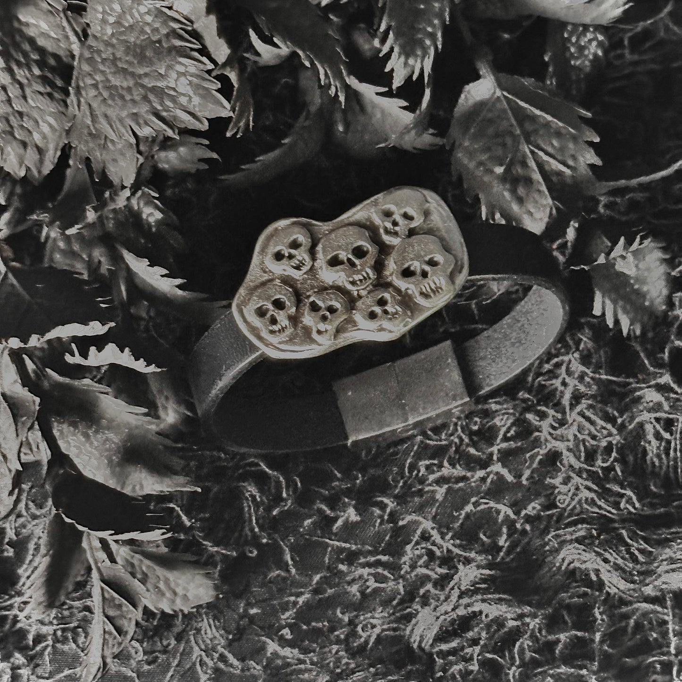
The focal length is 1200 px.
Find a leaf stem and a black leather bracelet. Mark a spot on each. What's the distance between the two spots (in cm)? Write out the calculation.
Leaf stem: at (475, 47), depth ≈ 22.6 cm
Black leather bracelet: at (369, 305), depth ≈ 21.1 cm
Offset across the image ≈ 5.3 cm
Depth offset = 22.6 − 21.1 = 1.5 cm
Distance = √(offset across the image² + depth offset²) = √(5.3² + 1.5²) = 5.5 cm
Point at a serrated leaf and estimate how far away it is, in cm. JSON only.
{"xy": [519, 148], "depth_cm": 22.4}
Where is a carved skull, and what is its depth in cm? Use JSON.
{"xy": [423, 269], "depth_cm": 20.9}
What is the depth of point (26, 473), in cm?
22.1
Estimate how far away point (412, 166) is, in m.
0.226
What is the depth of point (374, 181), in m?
0.225
